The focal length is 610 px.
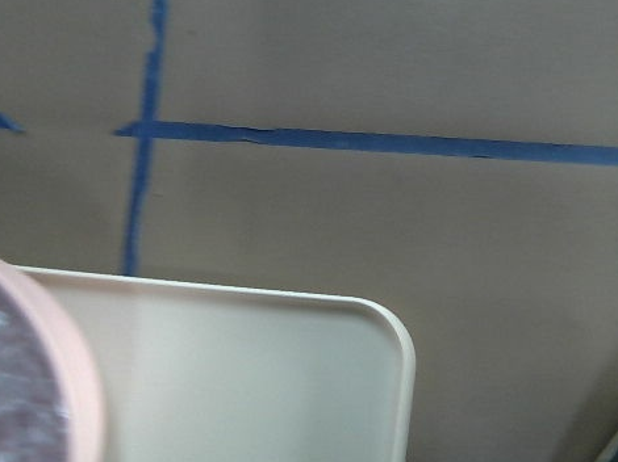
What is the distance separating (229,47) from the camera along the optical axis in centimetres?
35.2

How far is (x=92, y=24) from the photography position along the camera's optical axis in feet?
1.19

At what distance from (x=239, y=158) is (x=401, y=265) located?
111 millimetres

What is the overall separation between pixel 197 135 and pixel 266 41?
0.07m

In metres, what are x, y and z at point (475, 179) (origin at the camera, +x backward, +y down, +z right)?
(-0.334, -0.029, 0.092)

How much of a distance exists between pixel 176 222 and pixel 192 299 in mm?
46

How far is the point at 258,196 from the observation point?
34.8 cm

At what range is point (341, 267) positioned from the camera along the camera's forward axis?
341 millimetres

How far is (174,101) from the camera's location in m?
0.36

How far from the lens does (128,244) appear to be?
1.170 ft

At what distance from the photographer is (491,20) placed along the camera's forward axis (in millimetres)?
335

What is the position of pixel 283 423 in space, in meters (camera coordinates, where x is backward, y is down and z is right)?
(-0.338, 0.107, -0.014)

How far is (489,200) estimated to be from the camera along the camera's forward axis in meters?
0.33

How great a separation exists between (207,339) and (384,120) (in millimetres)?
159

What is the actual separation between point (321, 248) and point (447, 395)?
107 millimetres

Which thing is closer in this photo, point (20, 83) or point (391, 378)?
point (391, 378)

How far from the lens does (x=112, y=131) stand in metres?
0.36

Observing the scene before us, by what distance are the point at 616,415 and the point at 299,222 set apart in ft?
0.66

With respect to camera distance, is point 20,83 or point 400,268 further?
point 20,83

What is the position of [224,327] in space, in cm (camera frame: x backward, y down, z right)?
(-34.4, 5.4, -4.8)
